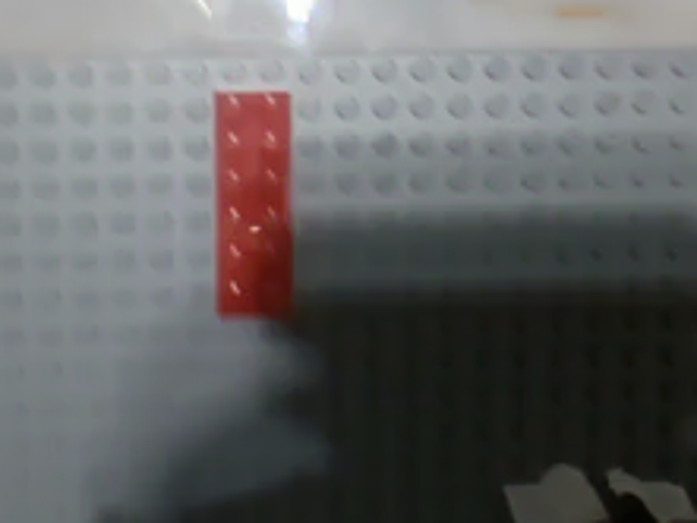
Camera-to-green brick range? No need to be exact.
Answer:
Not in the image.
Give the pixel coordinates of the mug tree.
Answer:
Not in the image.
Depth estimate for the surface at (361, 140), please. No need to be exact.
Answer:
32 cm.
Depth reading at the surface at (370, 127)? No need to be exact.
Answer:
32 cm.
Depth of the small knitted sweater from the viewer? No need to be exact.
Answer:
Not visible.
